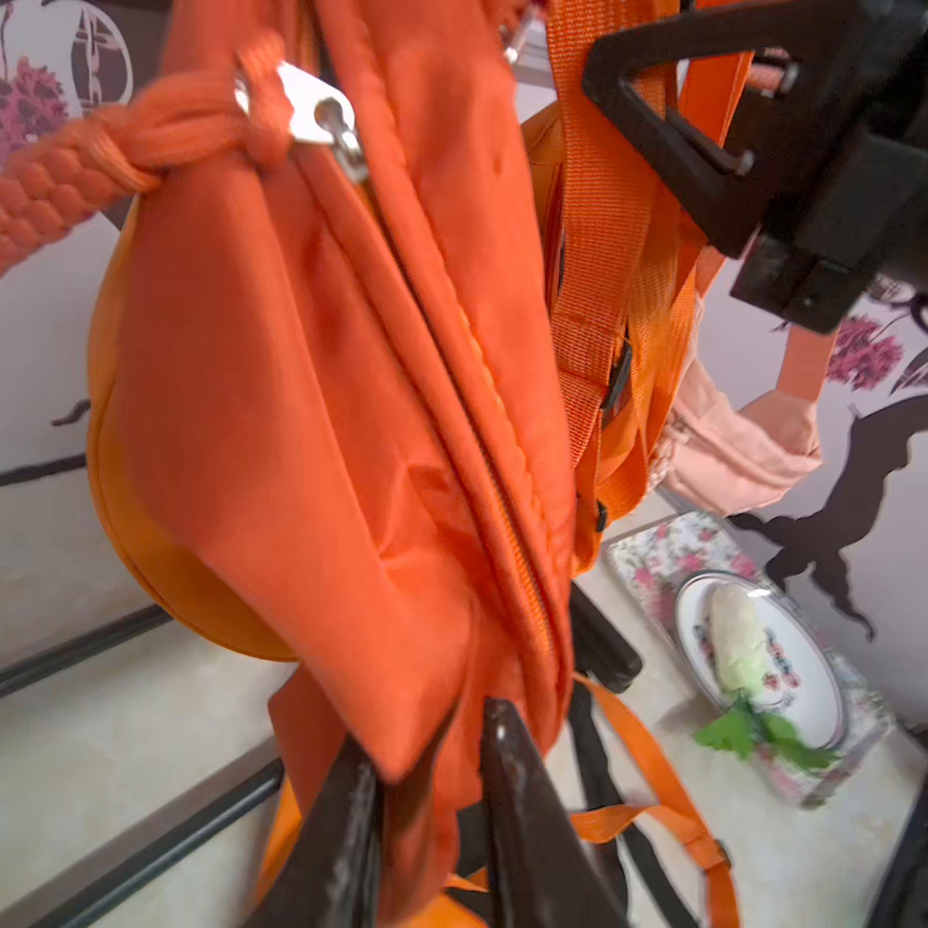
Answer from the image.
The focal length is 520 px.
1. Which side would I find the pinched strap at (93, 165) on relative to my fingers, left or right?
left
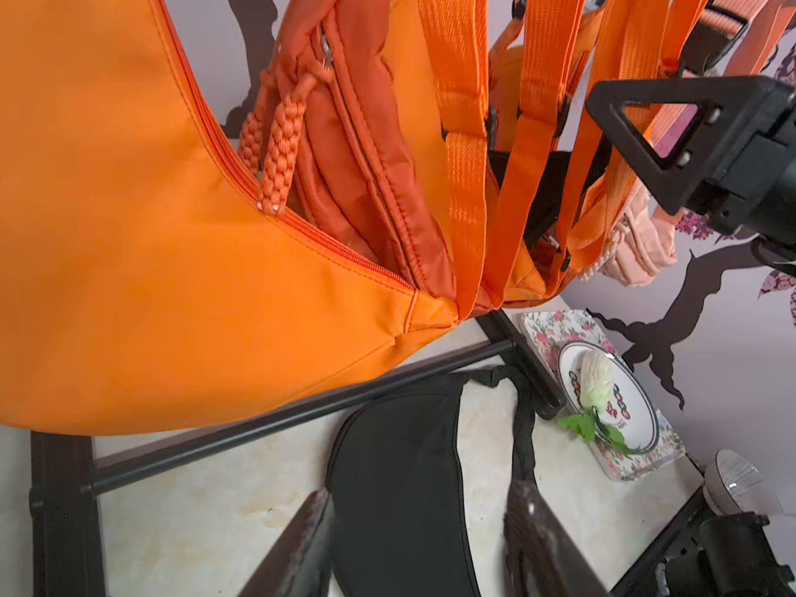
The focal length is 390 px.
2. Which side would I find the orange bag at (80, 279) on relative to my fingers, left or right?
left
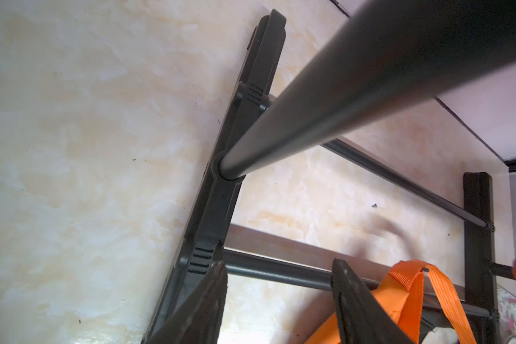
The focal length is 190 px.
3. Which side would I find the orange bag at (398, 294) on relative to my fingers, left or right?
right
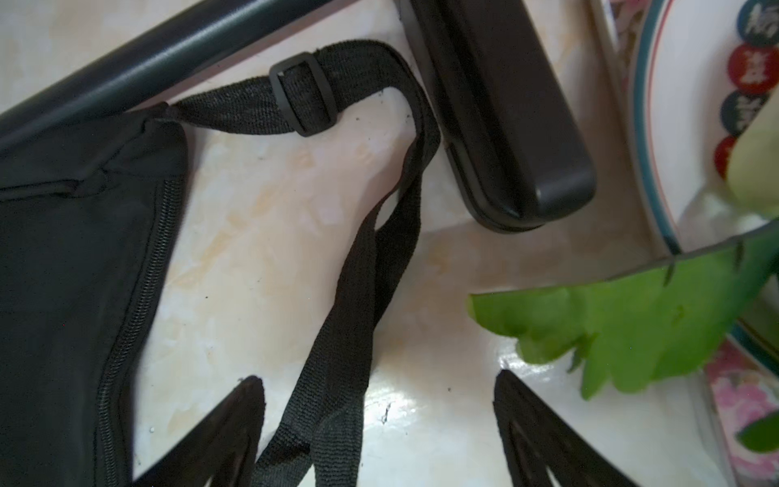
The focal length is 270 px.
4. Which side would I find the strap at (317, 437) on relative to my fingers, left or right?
left
